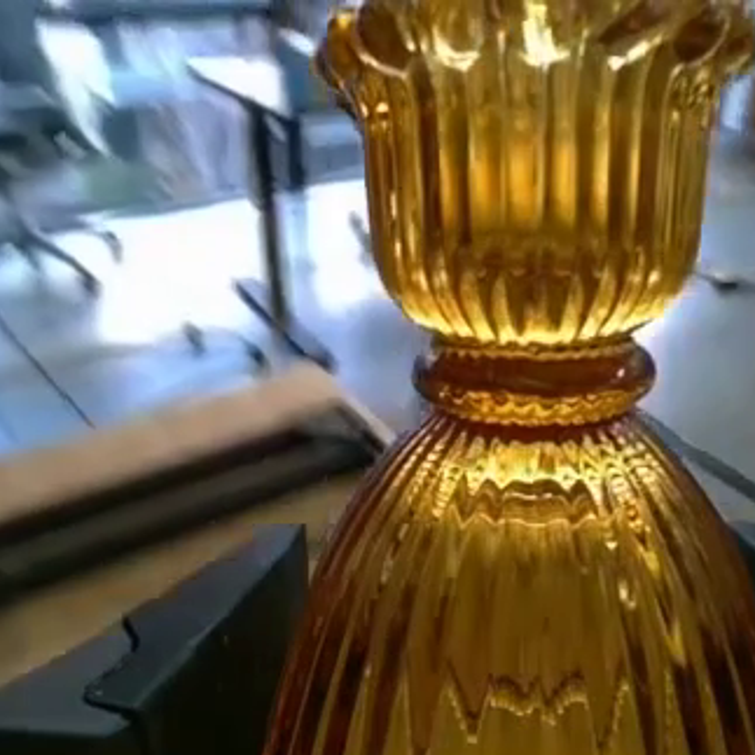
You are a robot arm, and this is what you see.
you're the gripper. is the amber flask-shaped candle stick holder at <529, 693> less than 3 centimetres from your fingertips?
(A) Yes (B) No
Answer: (B) No
